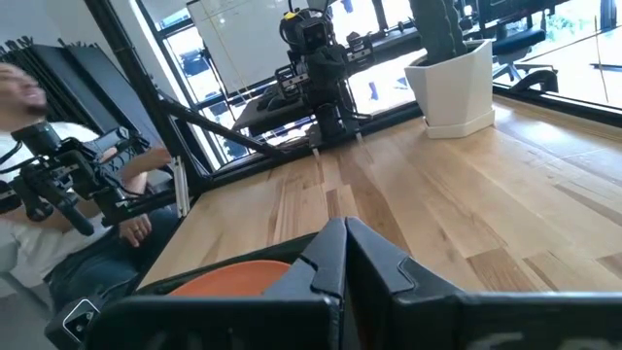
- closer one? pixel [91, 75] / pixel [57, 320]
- Pixel [57, 320] is closer to the camera.
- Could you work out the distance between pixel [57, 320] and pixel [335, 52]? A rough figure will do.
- Roughly 21 inches in a straight line.
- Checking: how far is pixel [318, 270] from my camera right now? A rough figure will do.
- The camera is 3 inches from pixel [318, 270].
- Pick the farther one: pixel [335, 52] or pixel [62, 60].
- I'd go with pixel [62, 60].
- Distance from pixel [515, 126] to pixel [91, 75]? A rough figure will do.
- Best guess: 119 inches.
